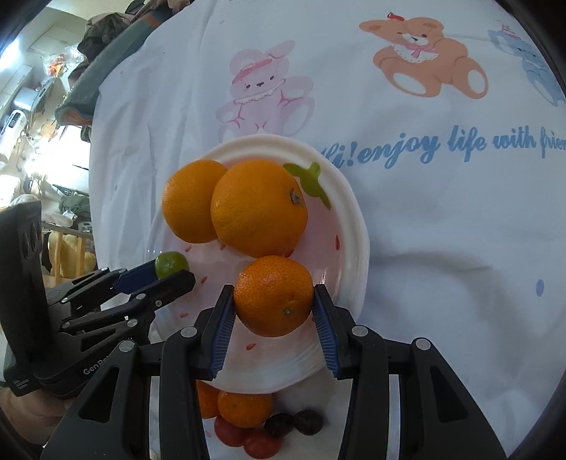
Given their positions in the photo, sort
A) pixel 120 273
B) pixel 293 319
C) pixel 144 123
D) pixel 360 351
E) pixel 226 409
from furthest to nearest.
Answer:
pixel 144 123, pixel 120 273, pixel 226 409, pixel 293 319, pixel 360 351

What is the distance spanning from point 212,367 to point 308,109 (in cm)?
18.1

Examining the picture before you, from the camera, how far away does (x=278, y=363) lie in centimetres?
12.7

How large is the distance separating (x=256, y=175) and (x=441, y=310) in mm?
130

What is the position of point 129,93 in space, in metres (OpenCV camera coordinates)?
(-0.284, -0.279, 0.288)

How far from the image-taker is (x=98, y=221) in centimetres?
31.6

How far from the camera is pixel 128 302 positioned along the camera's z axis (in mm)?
114

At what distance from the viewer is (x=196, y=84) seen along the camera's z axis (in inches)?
9.20

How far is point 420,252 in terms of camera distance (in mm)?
103

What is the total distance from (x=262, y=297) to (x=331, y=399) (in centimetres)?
9.1

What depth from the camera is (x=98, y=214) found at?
1.038 feet

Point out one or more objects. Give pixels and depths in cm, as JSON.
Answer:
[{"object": "small orange", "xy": [273, 296], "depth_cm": 9.7}]

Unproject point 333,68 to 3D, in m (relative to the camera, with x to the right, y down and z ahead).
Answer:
(0.052, -0.146, 0.145)

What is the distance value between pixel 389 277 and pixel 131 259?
0.275 m

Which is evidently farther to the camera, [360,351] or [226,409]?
[226,409]

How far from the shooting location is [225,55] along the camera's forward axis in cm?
22.0

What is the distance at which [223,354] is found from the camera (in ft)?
0.257

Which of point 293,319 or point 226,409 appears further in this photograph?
point 226,409
